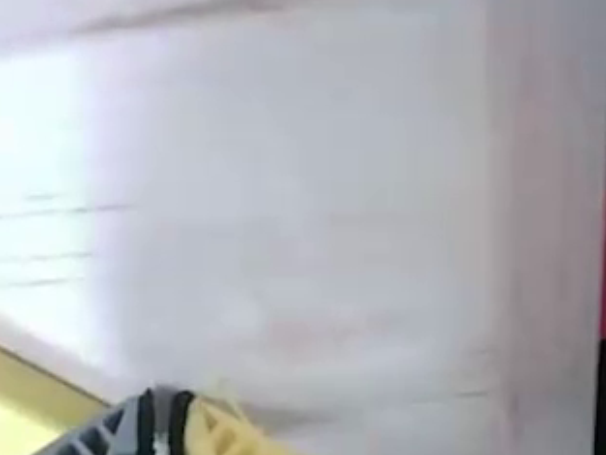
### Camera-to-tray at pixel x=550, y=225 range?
4.2 inches

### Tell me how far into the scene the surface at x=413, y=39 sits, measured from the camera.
3.9 inches

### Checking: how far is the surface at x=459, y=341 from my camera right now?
4.7 inches

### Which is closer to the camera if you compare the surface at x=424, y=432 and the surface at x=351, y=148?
the surface at x=351, y=148

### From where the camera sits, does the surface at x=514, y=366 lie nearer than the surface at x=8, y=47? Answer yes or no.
no

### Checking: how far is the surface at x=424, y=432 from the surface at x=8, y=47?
3.0 inches

